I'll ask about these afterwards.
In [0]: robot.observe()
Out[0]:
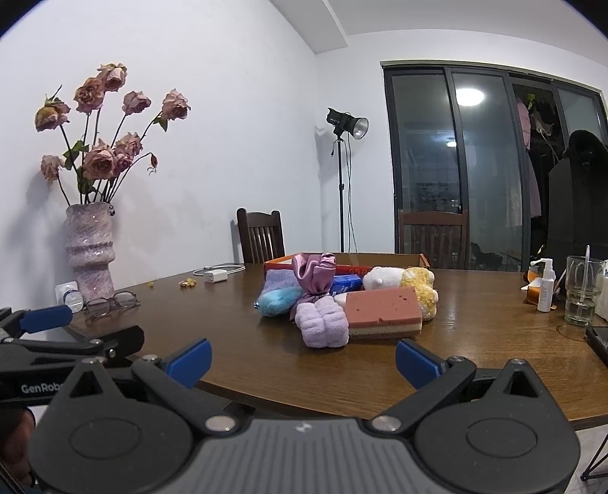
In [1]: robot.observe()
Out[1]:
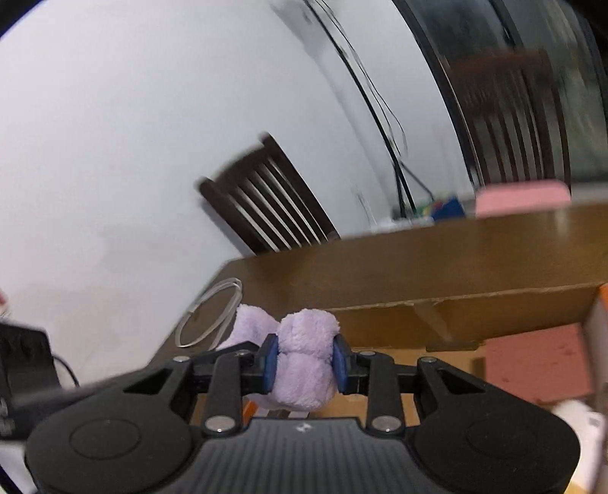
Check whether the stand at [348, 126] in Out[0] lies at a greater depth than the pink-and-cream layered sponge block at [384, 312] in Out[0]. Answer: yes
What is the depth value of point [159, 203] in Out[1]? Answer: 65.3 cm, roughly.
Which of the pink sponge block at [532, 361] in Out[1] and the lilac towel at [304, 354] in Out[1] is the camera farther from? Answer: I think the pink sponge block.
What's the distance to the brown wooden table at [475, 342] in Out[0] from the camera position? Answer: About 31.1 cm from the camera.
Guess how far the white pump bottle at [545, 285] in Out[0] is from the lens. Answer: I'd estimate 37.2 cm.
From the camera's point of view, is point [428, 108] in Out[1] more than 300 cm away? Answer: no
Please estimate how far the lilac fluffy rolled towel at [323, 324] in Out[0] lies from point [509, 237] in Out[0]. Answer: approx 233.4 cm
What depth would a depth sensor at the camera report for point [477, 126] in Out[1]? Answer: About 73.8 cm from the camera.
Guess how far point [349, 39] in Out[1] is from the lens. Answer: Looks like 114.8 cm.
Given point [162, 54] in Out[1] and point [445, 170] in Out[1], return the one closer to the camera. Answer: Point [162, 54] in Out[1] is closer.
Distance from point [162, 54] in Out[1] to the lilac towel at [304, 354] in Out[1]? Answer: Estimated: 101.2 cm.
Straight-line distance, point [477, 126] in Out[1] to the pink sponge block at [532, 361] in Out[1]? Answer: Around 90.5 cm, point to point.
